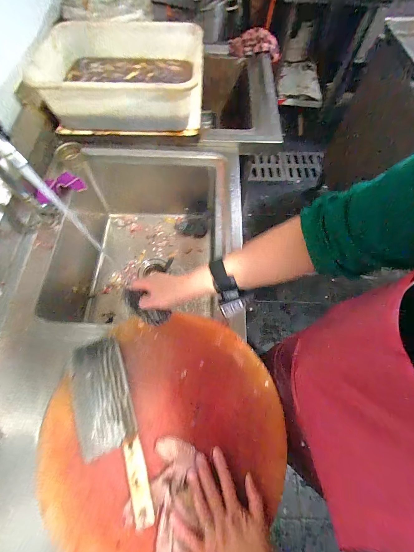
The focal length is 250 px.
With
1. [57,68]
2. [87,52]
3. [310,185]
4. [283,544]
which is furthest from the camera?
[310,185]

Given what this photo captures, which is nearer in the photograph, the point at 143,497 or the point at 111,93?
the point at 143,497

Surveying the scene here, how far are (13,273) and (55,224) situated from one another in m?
0.15

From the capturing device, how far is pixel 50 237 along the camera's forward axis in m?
0.67

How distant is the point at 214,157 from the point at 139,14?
19.08 inches

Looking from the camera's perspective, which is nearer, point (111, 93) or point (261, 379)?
point (261, 379)

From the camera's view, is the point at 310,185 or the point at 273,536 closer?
the point at 273,536

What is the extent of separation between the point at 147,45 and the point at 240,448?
1.13 metres

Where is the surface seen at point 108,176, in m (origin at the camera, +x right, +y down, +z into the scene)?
(-0.324, -0.326, 0.819)

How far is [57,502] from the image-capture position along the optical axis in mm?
392

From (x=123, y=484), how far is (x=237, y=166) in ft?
2.56

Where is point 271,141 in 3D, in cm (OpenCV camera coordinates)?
(19.5, -40.9, 76.1)

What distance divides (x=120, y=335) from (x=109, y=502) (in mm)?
260

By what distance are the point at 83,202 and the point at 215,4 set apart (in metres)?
1.24

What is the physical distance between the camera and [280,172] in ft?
5.90

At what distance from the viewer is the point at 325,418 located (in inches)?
11.82

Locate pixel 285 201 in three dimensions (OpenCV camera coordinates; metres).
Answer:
(0.531, -0.504, 1.686)

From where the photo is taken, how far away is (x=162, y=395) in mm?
457

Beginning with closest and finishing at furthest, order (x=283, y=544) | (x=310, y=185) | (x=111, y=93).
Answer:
(x=283, y=544)
(x=111, y=93)
(x=310, y=185)

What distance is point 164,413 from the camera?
0.44 meters

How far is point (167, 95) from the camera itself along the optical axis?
0.64m

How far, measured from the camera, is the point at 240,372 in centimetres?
47.4

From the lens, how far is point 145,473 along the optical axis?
1.301 ft
